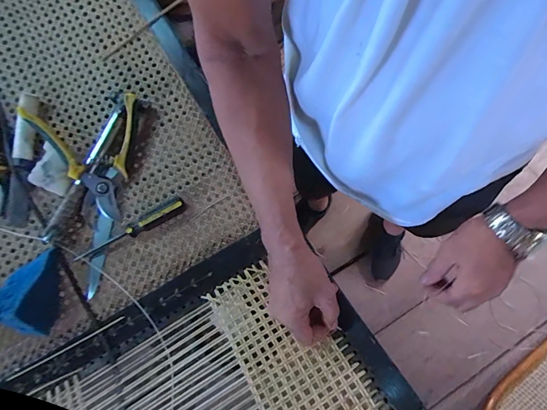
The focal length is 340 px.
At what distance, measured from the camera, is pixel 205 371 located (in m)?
0.457

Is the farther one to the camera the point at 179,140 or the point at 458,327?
the point at 458,327

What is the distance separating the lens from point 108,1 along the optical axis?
1.809ft

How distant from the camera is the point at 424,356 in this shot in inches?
46.14

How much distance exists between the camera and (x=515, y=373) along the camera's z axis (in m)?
1.112

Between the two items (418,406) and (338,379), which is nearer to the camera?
(418,406)

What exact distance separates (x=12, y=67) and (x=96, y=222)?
265mm

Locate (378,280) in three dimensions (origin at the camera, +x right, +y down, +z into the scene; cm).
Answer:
(37.5, 26.9, 119.9)

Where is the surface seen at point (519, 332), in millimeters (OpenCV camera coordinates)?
(889, 461, 1169)

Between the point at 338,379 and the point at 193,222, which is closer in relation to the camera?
the point at 338,379

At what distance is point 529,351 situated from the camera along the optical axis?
113.3 cm

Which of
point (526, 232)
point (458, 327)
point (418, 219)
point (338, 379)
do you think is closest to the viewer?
point (526, 232)

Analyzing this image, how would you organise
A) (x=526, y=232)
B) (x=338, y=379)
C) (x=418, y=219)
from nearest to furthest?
(x=526, y=232) < (x=338, y=379) < (x=418, y=219)

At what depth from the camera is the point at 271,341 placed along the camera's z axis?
1.506ft

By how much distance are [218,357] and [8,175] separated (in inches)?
15.27

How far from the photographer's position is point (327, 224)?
1.229 metres

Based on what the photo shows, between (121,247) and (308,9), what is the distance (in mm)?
402

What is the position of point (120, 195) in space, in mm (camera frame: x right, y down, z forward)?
(-220, -14, 520)

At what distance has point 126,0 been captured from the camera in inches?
21.86

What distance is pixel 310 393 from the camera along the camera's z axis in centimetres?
41.2

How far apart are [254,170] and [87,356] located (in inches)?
14.18

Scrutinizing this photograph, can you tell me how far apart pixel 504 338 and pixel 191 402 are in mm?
1205

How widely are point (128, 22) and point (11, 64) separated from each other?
0.179 metres
